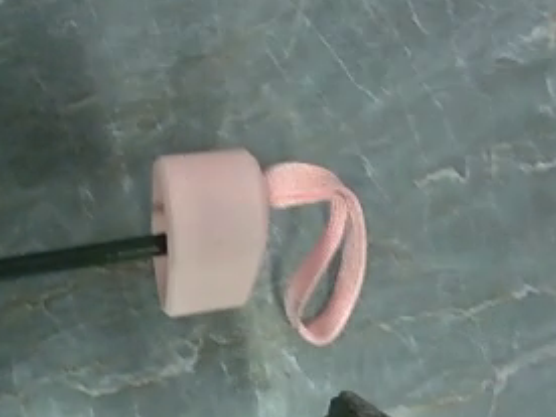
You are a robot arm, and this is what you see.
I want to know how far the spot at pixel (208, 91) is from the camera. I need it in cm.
23.1cm.
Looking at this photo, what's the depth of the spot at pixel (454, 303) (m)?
The depth is 0.244m.
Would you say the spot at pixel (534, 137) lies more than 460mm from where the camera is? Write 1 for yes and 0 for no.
0
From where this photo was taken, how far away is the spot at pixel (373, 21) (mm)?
It's roughly 241mm from the lens.
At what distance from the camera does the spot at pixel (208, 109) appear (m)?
Roughly 0.231m.
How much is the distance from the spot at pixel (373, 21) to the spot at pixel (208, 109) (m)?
Roughly 0.054m.
